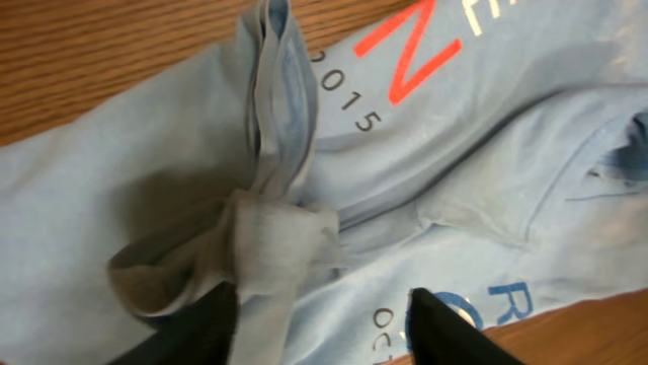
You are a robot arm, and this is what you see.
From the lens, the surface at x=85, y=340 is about 18.5 centimetres away.
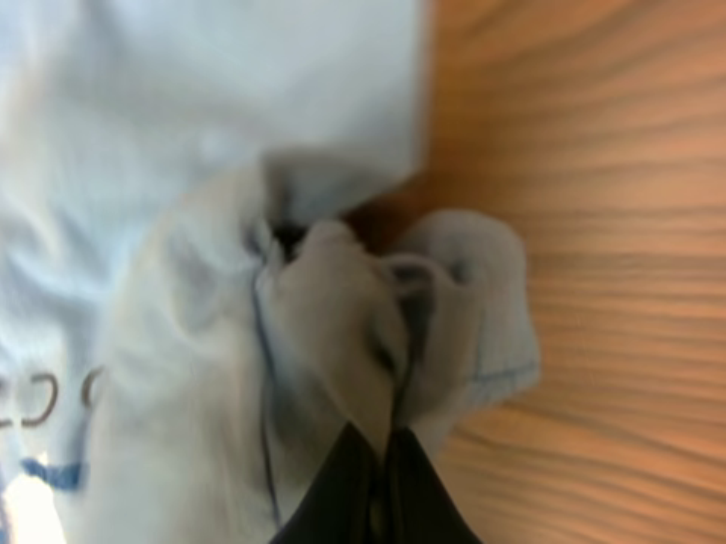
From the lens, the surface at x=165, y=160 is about 14.1 centimetres away.
